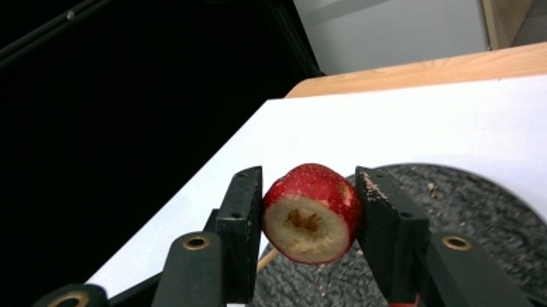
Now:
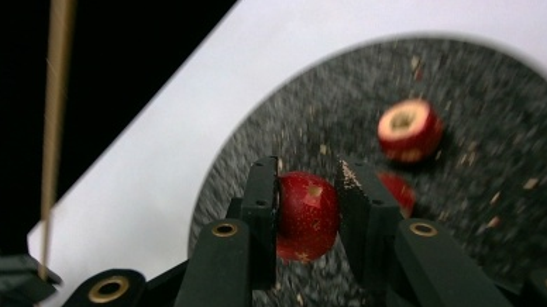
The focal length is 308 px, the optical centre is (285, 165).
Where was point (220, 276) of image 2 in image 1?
on the gripper
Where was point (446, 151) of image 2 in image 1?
hidden
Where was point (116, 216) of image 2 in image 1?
hidden
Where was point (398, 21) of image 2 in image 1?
[409, 143]
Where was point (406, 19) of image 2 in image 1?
[416, 142]
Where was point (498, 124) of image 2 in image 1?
[504, 245]
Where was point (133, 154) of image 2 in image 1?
[164, 238]
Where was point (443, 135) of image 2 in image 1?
hidden
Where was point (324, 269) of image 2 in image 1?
out of view
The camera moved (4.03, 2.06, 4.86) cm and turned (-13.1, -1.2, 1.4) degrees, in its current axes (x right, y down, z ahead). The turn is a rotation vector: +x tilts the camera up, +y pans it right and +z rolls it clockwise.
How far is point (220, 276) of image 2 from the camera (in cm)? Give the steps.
In image 1: it moves with the camera, so can't triangulate
Depth by eye: about 5.3 cm
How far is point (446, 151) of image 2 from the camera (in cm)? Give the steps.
In image 1: hidden, so can't triangulate
Depth by eye: about 14.6 cm
